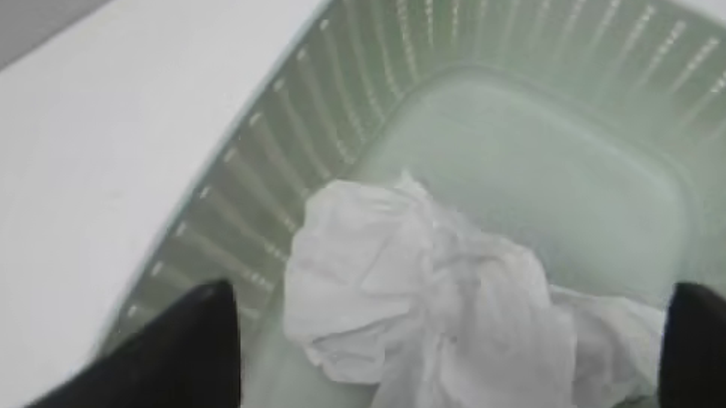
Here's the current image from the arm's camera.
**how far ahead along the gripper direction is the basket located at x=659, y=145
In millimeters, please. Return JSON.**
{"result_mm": 200}

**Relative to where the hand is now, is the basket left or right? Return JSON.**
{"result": "right"}

